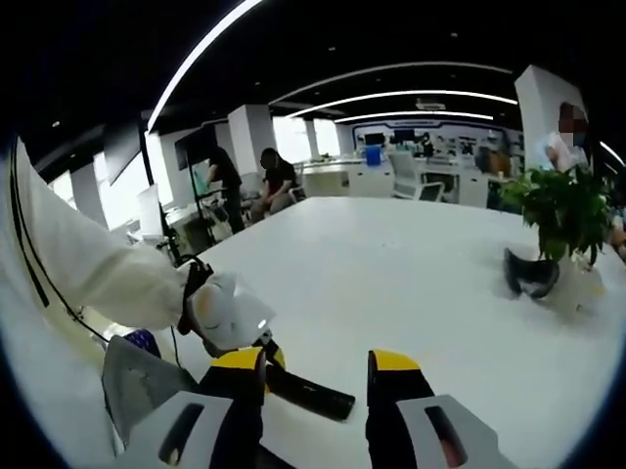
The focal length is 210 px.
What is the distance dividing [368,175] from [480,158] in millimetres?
1713

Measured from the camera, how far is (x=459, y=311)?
1.062ft

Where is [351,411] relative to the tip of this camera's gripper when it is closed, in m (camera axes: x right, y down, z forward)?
(0.039, 0.161, 0.086)

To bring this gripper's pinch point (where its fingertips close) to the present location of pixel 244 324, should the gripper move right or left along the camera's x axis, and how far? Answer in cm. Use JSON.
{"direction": "left", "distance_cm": 7.5}

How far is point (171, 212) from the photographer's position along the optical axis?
255.9cm

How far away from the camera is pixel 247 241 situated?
0.823 m

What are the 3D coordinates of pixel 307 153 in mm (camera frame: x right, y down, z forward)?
(-169, -2495, 4838)

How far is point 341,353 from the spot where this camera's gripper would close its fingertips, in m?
0.216

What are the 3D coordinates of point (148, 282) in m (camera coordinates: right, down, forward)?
(-0.179, 0.034, 0.168)

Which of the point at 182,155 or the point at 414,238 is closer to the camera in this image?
the point at 414,238

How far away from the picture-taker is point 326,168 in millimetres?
3174

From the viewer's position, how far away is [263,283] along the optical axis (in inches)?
20.92

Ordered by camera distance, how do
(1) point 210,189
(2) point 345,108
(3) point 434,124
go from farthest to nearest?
(2) point 345,108 > (3) point 434,124 > (1) point 210,189

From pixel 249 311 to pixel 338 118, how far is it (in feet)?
20.228

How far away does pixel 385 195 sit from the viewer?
8.028 feet

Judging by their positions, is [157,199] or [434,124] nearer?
[157,199]

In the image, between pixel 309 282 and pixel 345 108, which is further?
pixel 345 108

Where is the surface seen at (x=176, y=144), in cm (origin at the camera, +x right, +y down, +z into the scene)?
(-139.8, -109.6, 154.1)

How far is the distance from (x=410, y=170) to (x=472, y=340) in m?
1.889

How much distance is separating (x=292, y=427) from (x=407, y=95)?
5767 millimetres

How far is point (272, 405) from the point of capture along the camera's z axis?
0.775 feet

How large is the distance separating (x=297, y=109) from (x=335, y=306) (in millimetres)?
5191

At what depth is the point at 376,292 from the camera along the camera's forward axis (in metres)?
0.431

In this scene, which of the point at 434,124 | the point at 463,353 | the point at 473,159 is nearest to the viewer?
the point at 463,353

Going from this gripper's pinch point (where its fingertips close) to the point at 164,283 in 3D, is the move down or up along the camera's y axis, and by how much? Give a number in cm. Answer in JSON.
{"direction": "up", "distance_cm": 2.1}

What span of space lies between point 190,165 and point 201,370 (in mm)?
1959

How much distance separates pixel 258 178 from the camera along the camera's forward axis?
3.069 metres
